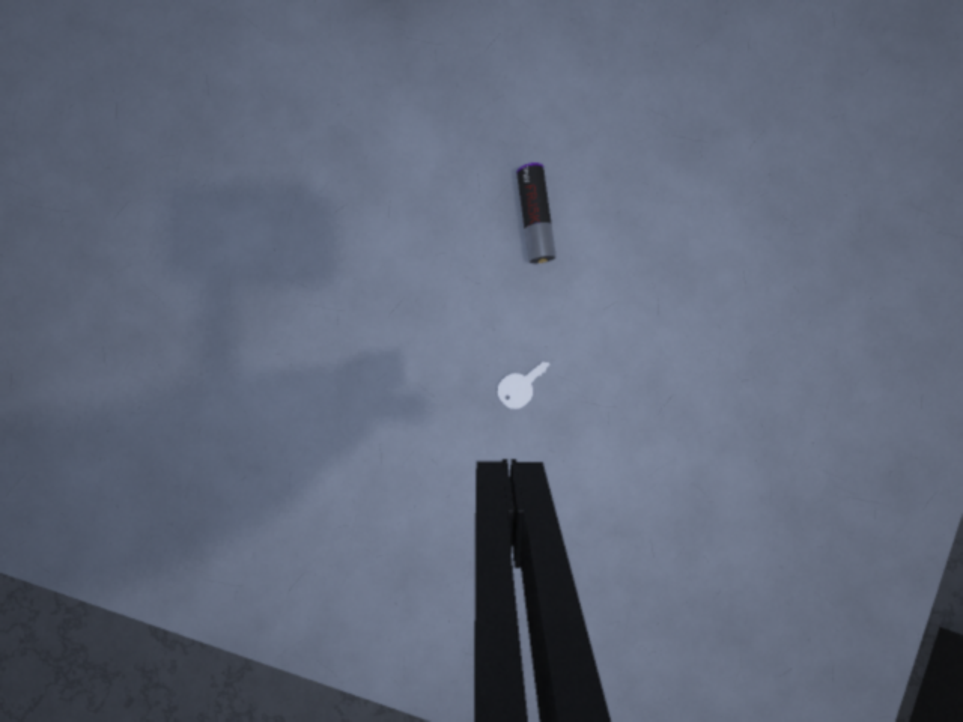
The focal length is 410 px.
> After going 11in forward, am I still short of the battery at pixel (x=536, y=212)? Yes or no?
no
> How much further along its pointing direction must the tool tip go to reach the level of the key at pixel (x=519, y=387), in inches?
7.5
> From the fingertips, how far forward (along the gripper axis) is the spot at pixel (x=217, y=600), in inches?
5.2
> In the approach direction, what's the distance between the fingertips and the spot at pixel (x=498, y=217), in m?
0.241
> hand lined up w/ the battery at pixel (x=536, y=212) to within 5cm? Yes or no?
no
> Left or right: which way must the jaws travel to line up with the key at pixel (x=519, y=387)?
right
